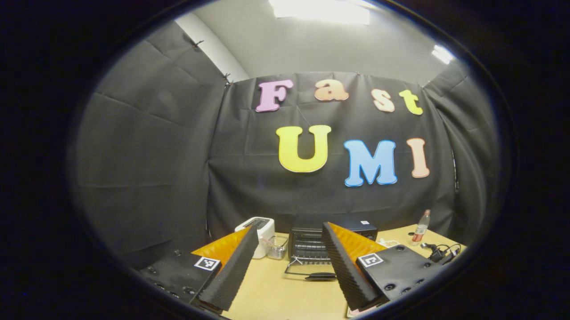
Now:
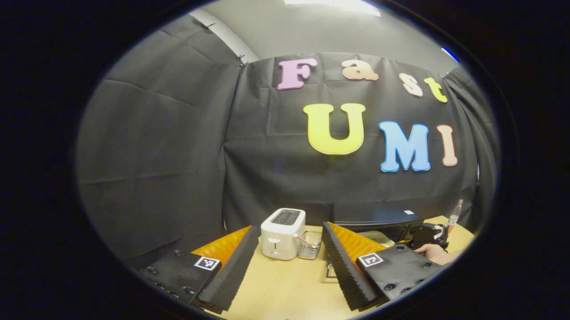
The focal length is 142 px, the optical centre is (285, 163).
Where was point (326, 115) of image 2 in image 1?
[295, 137]
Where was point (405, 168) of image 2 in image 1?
[369, 182]
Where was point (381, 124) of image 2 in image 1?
[346, 143]
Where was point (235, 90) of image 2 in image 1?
[220, 110]
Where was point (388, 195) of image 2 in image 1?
[353, 207]
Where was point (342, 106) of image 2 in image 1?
[310, 128]
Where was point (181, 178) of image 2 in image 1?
[171, 189]
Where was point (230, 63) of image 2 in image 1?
[216, 83]
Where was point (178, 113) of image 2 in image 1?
[169, 133]
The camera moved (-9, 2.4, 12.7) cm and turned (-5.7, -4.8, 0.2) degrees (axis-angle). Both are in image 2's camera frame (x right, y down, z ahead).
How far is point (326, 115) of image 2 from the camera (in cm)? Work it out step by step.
Match in image 1: (295, 137)
Lens distortion: too large to triangulate
Depth ≈ 73.3 cm
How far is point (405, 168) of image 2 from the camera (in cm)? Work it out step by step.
Match in image 1: (369, 182)
Lens distortion: too large to triangulate
Depth ≈ 58.3 cm
